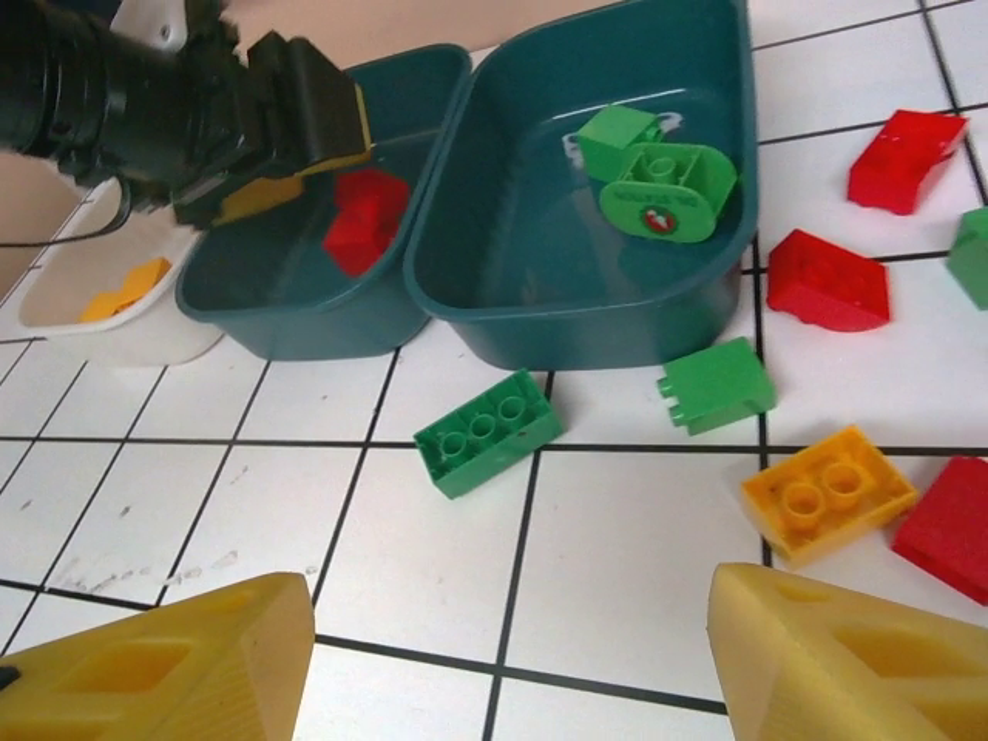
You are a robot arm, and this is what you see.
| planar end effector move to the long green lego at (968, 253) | 19 cm to the right, then 1 cm up. |
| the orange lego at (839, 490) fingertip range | 18 cm. |
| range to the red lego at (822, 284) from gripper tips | 23 cm. |
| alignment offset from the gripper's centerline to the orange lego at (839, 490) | 12 cm to the right, then 6 cm down. |
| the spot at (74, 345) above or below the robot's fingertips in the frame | Above. |
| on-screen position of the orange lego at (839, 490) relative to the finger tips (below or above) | Above. |
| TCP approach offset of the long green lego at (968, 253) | 18 cm. |
